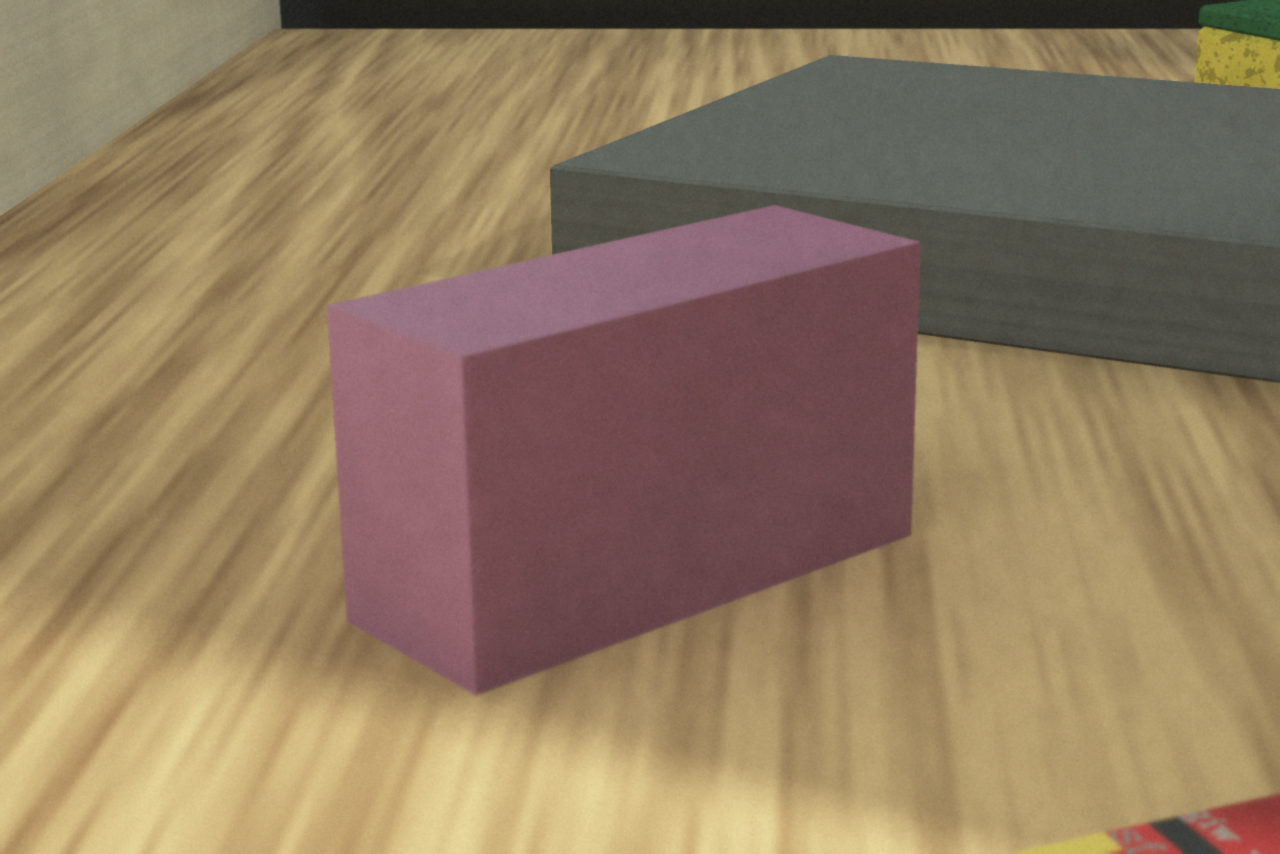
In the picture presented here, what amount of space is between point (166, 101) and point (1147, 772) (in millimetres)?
496

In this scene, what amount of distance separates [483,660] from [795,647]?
4.5 cm

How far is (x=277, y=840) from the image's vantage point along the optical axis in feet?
0.848

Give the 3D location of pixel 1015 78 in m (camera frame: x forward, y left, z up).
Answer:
(0.566, -0.098, 0.091)

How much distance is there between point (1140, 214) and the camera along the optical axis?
42.8cm

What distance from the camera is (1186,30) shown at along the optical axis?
2.624 feet

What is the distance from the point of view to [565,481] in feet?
0.966

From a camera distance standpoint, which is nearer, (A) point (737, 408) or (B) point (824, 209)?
(A) point (737, 408)

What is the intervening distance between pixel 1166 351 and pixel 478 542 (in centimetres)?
18.6

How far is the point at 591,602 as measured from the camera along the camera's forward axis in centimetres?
30.3

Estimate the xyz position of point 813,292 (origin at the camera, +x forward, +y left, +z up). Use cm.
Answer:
(31.7, -2.5, 2.0)

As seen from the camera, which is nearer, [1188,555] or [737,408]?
[737,408]

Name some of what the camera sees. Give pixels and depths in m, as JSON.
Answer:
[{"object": "block", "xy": [620, 436], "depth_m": 0.299}]

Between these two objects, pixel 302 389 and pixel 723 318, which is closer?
pixel 723 318

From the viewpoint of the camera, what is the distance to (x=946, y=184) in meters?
0.454

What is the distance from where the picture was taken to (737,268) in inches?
12.45

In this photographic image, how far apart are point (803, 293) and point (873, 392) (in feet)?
0.079

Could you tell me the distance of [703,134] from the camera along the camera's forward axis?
0.504 meters
